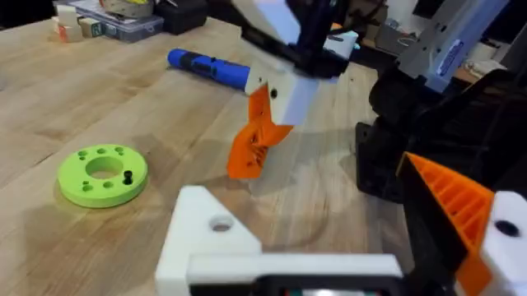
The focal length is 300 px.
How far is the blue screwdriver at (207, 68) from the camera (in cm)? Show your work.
Real span: about 3.9 cm
Endpoints: (205, 77), (210, 57)
Span in the image = sqrt((210 - 205)^2 + (77 - 57)^2) = 21 px
Distance from the camera = focal length * real span / span in the image = 300 * 3.9 / 21 = 55.7 cm
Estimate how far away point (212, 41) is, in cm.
77.7
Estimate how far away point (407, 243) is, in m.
0.378
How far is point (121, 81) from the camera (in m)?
0.521
